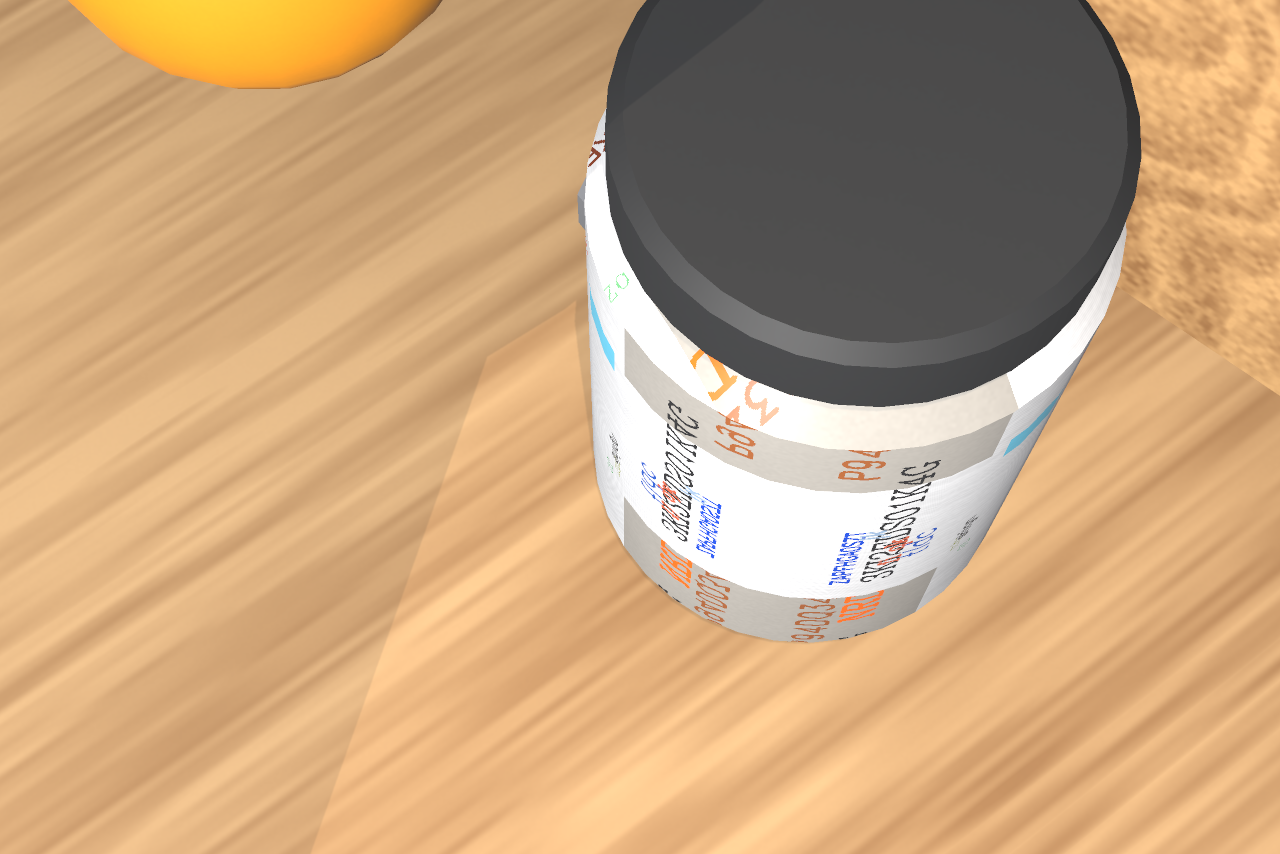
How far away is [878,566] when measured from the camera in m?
0.268

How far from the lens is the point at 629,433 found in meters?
0.259

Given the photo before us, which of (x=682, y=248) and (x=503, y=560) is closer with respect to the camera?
(x=682, y=248)

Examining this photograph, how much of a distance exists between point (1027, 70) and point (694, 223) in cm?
4.2

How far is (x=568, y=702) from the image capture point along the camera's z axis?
0.304m

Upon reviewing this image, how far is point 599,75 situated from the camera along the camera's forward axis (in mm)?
345

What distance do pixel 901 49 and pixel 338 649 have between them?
13.8 centimetres

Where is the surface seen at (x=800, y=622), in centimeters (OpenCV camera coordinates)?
(2.4, 2.9, 29.1)

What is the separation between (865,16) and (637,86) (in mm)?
28

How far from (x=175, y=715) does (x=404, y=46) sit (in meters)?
0.124

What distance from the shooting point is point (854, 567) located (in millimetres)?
267

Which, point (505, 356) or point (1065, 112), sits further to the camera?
point (505, 356)

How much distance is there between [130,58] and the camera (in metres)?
0.345

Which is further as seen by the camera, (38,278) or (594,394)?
(38,278)

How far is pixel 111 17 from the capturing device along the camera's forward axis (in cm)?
30.5

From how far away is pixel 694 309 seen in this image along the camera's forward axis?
0.702 feet

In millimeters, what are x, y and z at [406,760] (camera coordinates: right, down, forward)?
(-36, 51, 300)

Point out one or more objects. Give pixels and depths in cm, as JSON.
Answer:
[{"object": "jar", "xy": [842, 288], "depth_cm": 21.0}]
